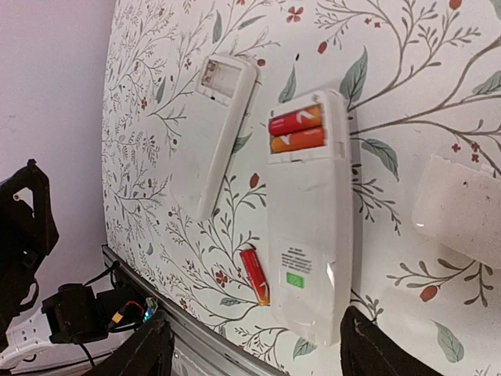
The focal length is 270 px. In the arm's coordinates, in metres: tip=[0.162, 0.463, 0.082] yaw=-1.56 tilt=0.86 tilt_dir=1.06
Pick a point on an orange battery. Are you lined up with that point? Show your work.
Orange battery: at (308, 117)
Where the gripper would land if it went straight down: (324, 282)
Error right in the picture ≈ -0.009 m
Error up in the picture ≈ 0.084 m
Picture right, in the arm's axes = (cos(yaw), sin(yaw)) = (cos(-1.56), sin(-1.56)) = (0.011, -1.000)
Picture up, in the arm's axes = (-sin(yaw), cos(yaw)) = (1.000, 0.011)
Move = error right · picture right + error up · picture up = -0.009 · (0.011, -1.000) + 0.084 · (1.000, 0.011) = (0.084, 0.010) m
Goal = tip + move = (0.162, 0.463) + (0.084, 0.010) = (0.246, 0.473) m
Distance to move = √(0.084² + 0.010²) = 0.085 m
Lined up (within 0.02 m)? 0.085 ≥ 0.02, so no
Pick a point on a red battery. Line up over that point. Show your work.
Red battery: at (249, 256)
Where the gripper would land if it went straight down: (324, 282)
Error right in the picture ≈ -0.069 m
Error up in the picture ≈ -0.002 m
Picture right, in the arm's axes = (cos(yaw), sin(yaw)) = (cos(-1.56), sin(-1.56)) = (0.011, -1.000)
Picture up, in the arm's axes = (-sin(yaw), cos(yaw)) = (1.000, 0.011)
Move = error right · picture right + error up · picture up = -0.069 · (0.011, -1.000) + (-0.002) · (1.000, 0.011) = (-0.003, 0.069) m
Goal = tip + move = (0.162, 0.463) + (-0.003, 0.069) = (0.159, 0.532) m
Distance to move = √((-0.003)² + 0.069²) = 0.069 m
Lined up before the move (within 0.02 m)? 0.069 ≥ 0.02, so no
